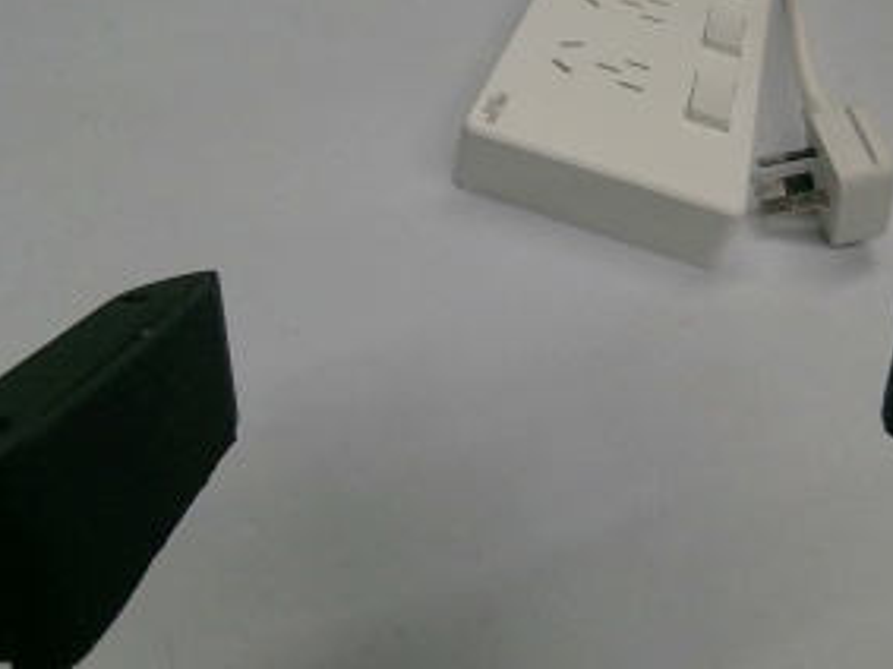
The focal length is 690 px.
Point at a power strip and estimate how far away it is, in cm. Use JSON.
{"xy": [610, 124], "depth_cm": 21.0}
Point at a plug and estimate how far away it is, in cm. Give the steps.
Pixel: (837, 187)
Opposite edges: (825, 108), (825, 231)
Size in the image = 231 - 108 = 123 px
Real size ≈ 3.9 cm
Depth = focal length × real size / size in the image = 690 × 3.9 / 123 = 21.9 cm
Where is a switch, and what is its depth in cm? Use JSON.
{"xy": [711, 86], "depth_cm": 22.5}
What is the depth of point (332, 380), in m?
0.17
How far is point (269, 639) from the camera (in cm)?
13.6
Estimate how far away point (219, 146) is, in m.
0.21
